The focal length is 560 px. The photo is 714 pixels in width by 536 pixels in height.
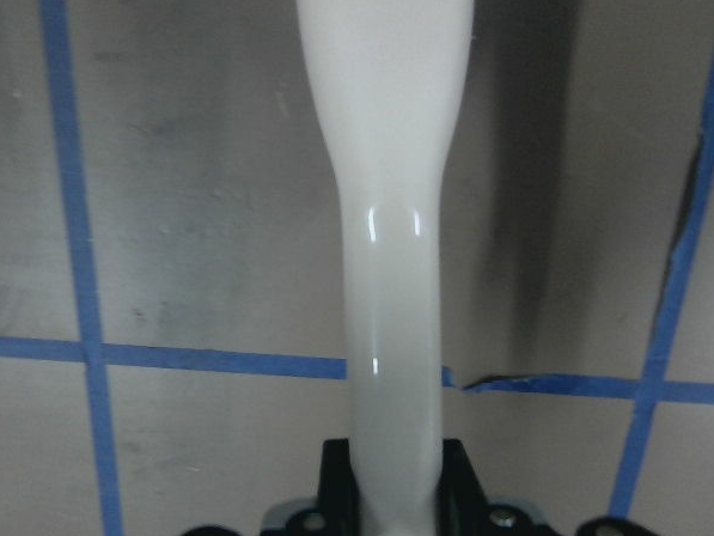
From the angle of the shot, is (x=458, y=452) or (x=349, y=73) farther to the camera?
(x=458, y=452)

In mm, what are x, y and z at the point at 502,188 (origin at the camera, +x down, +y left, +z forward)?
(-30, -55, 210)

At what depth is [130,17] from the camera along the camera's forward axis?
194 mm

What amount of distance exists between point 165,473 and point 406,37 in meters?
0.222

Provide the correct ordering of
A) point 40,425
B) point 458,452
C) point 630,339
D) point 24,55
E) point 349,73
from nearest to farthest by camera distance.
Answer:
point 349,73
point 458,452
point 24,55
point 630,339
point 40,425

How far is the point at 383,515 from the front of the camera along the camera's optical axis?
0.435ft

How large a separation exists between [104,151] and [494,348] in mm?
173

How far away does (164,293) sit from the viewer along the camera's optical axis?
227 mm

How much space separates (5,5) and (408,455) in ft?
0.666

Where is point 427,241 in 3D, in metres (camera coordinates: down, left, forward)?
(-0.006, -0.016, 0.129)

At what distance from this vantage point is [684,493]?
25.0cm

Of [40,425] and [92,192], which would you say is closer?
[92,192]

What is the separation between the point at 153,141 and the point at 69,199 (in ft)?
0.137

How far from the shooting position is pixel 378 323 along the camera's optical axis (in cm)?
13.0

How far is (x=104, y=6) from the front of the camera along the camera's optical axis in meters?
0.193

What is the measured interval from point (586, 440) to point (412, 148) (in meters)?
0.180

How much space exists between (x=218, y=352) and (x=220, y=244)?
4.8 cm

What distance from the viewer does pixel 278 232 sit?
21.8cm

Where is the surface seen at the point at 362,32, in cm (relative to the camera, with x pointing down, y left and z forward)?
(-5.0, -0.1, 11.8)

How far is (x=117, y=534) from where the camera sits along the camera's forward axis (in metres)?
0.267

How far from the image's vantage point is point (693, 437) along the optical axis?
240 mm

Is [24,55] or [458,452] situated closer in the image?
[458,452]

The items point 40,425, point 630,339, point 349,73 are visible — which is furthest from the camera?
point 40,425
